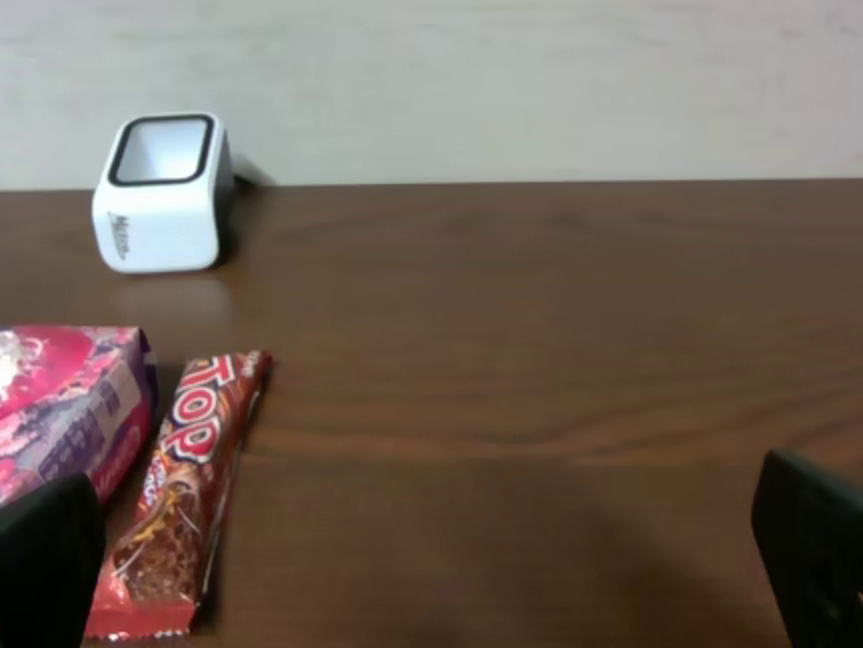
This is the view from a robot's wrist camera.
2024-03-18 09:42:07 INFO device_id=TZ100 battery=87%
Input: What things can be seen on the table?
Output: There is a white block-shaped object with a square opening, a pink and purple box, and a Top snack bar in a wrapper.
Input: Work out how far left or right the red-orange chocolate bar at [182, 495] is from the claw. (Unit: millimetres) Just the number. Use signs: + is right.
Output: -98
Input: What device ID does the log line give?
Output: The device ID in the log line is TZ100.
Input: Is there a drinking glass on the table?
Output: No, there isn't.
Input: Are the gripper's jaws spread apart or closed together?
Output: Spread apart
